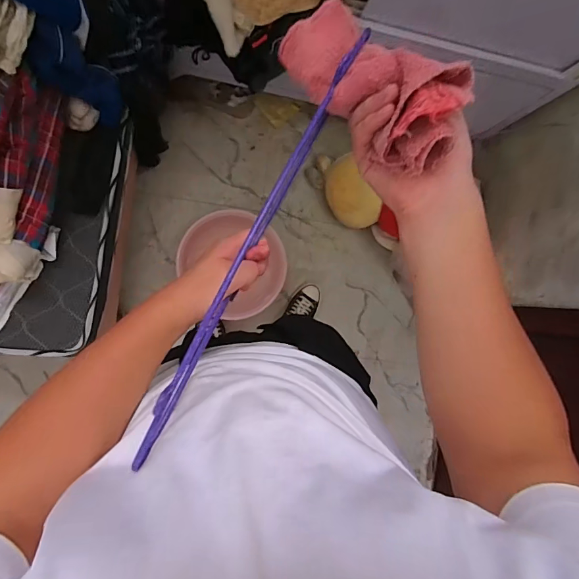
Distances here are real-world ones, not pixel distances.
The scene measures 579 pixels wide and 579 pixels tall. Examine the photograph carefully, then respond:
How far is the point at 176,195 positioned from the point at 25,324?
2.185 feet

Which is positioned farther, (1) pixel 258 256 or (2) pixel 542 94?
(2) pixel 542 94

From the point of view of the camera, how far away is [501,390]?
0.35 meters

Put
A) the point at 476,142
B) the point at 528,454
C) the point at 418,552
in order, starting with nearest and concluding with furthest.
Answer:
the point at 418,552
the point at 528,454
the point at 476,142

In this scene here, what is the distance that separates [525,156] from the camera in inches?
49.55

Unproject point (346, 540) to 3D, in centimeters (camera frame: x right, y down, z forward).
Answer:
(2.9, 13.1, 21.0)

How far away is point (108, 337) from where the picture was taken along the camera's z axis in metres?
0.37

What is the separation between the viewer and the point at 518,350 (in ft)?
1.18

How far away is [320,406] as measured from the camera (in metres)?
0.34

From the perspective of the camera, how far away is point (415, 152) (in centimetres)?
31.9

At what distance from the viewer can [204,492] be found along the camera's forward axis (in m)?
0.25

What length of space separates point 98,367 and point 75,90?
715 millimetres

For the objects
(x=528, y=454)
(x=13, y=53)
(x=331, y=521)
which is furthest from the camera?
(x=13, y=53)

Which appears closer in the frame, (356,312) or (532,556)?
(532,556)

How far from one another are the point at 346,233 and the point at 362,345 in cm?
42.5

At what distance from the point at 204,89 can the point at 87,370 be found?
1.22 meters

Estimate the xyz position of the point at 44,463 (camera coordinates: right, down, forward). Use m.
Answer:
(-0.200, 0.142, 0.305)

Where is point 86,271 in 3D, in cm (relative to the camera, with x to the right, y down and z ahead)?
(-50.7, -4.5, 94.6)

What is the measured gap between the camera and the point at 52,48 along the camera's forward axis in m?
0.71

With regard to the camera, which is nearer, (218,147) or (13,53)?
(13,53)

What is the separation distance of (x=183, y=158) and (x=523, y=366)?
1262 mm

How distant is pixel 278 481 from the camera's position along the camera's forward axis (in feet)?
0.85

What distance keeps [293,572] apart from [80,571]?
0.348ft
